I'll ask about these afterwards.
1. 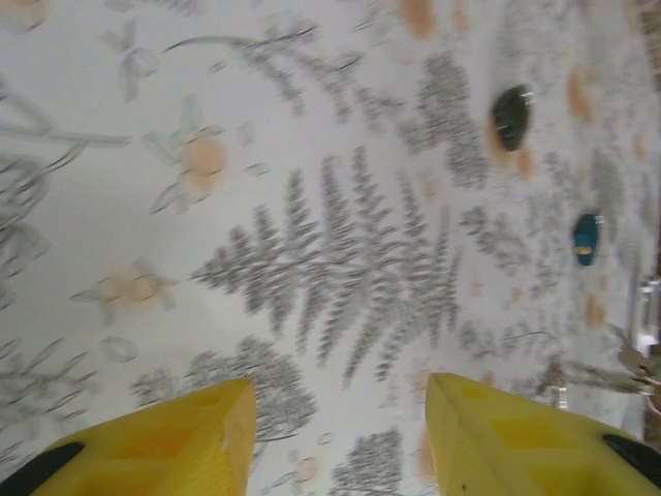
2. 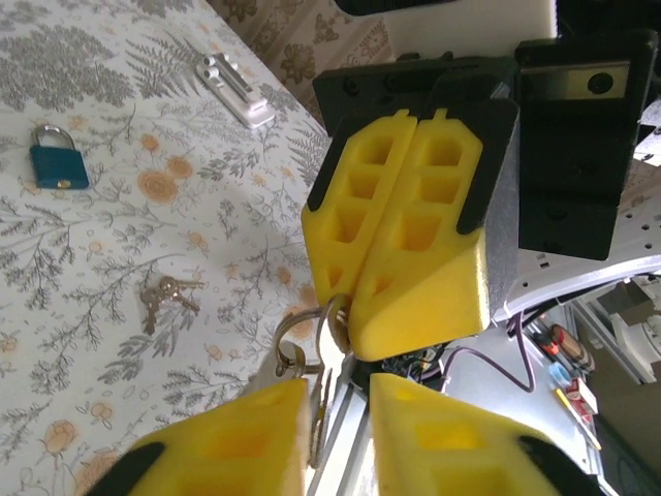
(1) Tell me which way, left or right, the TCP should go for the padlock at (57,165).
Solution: left
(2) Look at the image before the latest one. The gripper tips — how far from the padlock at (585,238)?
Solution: roughly 360 mm
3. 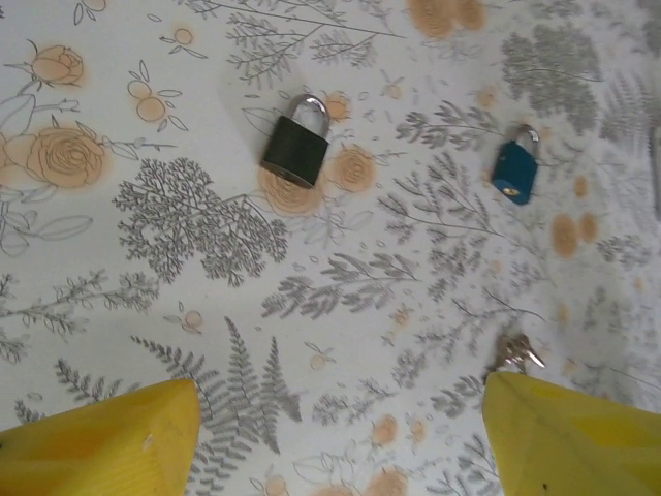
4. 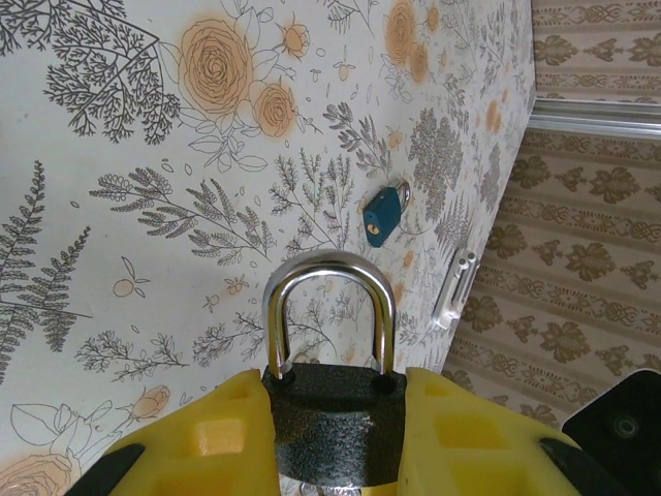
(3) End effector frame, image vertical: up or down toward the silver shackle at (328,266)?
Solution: up
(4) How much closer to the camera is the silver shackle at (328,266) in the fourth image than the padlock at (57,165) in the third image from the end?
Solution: 259 mm
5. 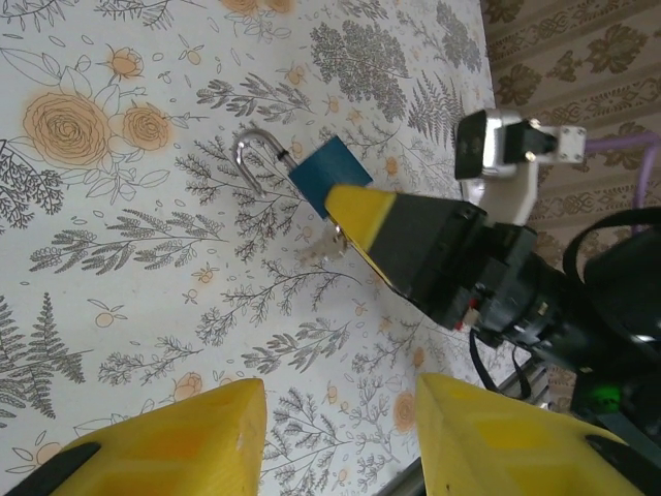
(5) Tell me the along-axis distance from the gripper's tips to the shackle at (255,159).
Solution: roughly 229 mm
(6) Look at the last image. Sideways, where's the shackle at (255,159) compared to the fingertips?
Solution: left: 61 mm
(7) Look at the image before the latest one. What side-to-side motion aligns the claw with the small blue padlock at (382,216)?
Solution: right: 36 mm
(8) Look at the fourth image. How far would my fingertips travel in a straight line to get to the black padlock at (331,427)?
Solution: roughly 17 mm
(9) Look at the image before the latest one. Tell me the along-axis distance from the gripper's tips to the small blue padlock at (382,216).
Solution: roughly 230 mm
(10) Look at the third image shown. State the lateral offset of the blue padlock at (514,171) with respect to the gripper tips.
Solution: right: 134 mm
